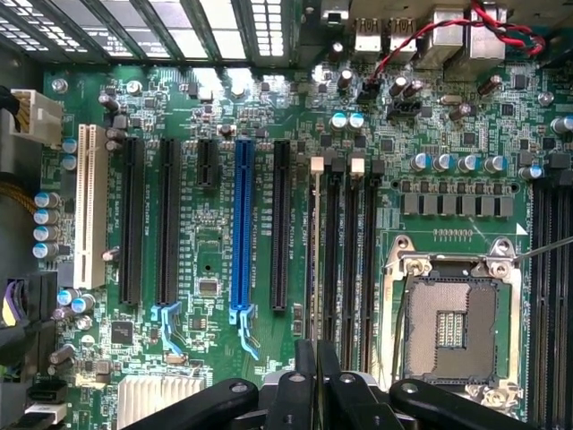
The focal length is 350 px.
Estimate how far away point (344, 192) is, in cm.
19.4
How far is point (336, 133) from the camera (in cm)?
19.6
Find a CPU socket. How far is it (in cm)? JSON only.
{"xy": [453, 327], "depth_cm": 19.3}
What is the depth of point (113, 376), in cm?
19.5
